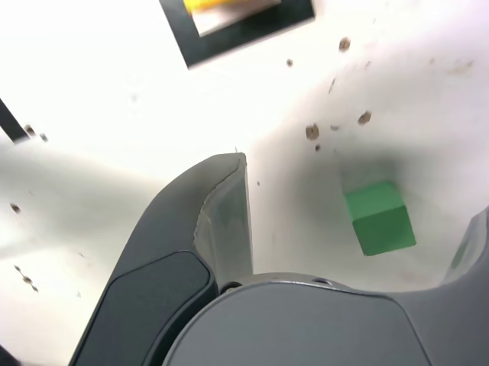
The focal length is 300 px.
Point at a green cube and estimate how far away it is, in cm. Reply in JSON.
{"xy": [377, 209], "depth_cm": 22.2}
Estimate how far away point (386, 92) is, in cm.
21.6
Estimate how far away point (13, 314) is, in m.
0.423
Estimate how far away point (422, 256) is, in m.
0.280
